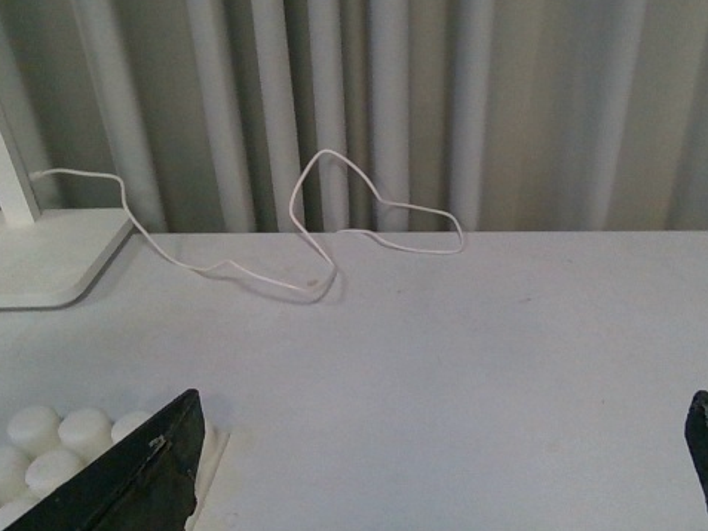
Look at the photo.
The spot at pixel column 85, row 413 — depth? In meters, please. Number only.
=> 0.345
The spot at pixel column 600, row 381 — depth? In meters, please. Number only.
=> 0.383
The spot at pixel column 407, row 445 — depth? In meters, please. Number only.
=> 0.346
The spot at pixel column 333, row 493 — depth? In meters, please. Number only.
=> 0.320
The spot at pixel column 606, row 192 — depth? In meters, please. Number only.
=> 0.568
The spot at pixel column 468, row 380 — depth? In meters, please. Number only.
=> 0.392
